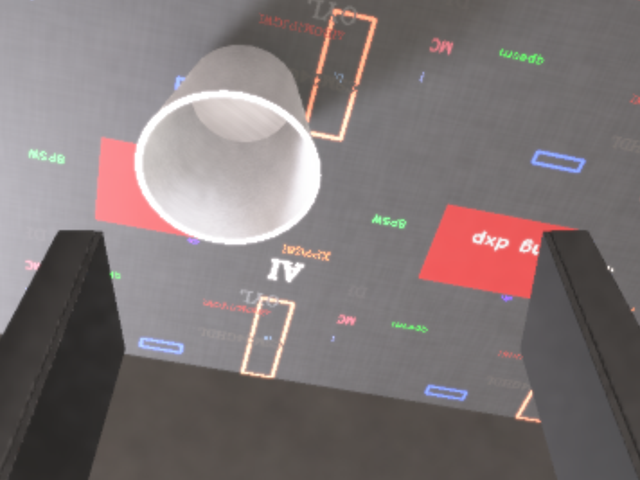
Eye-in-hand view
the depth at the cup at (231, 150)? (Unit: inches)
18.0 inches
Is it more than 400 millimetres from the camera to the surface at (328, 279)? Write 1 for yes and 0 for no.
1
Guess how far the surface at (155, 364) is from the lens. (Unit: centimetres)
93.8 centimetres
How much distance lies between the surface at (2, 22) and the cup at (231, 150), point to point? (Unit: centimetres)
14.3 centimetres
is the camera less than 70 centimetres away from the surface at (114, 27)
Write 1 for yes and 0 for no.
1
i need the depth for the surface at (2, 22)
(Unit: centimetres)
41.9 centimetres
